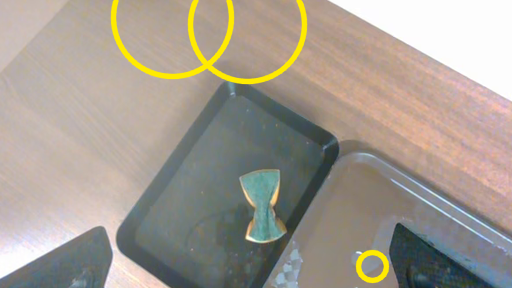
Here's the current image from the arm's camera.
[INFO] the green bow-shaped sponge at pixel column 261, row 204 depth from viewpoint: 37 centimeters
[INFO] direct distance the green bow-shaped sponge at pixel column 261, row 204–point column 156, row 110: 21 centimeters
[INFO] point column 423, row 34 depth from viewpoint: 44 centimeters
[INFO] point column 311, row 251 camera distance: 39 centimeters
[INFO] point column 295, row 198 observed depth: 40 centimeters
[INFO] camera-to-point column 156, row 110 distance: 43 centimeters
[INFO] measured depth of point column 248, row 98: 43 centimeters
